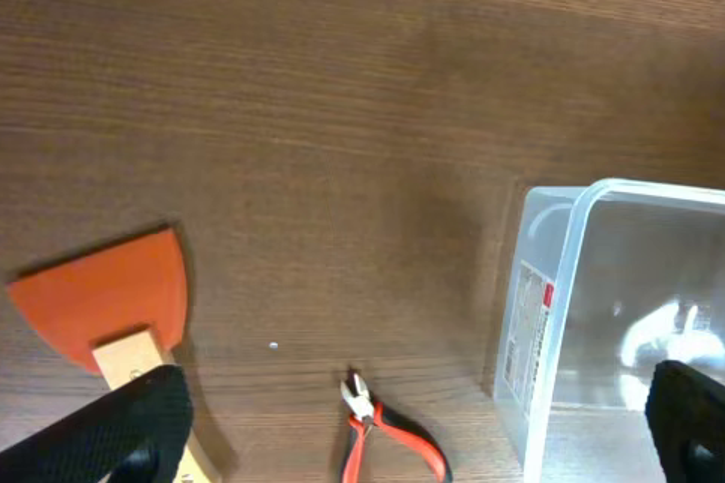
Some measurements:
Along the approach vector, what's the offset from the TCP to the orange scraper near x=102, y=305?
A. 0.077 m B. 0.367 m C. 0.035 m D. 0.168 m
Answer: D
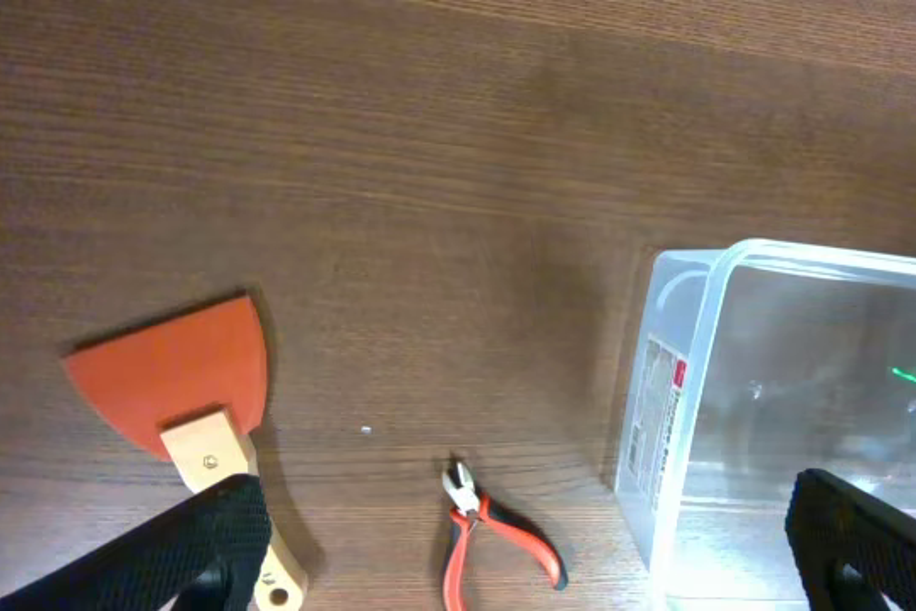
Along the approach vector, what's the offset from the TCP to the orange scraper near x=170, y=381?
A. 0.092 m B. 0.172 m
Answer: B
